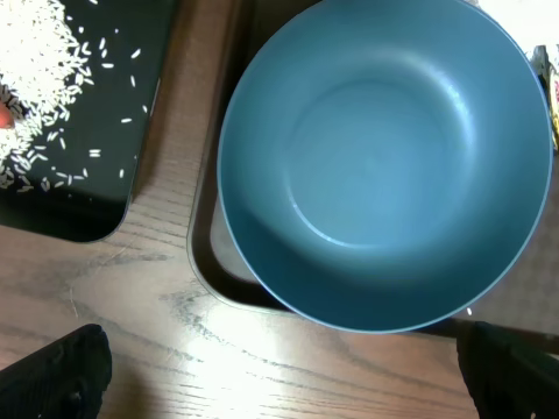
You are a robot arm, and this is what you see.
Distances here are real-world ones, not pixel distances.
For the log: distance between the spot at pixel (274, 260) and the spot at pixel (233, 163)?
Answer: ~6.9 cm.
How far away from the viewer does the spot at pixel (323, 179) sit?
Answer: ~26.7 cm.
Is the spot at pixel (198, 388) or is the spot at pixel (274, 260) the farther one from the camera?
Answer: The spot at pixel (198, 388).
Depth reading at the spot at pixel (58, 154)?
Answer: ~24.5 cm.
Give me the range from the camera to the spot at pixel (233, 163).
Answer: ~23.1 cm.
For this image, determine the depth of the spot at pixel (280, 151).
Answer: ~25.9 cm.
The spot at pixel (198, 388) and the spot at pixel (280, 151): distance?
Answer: ~19.0 cm.
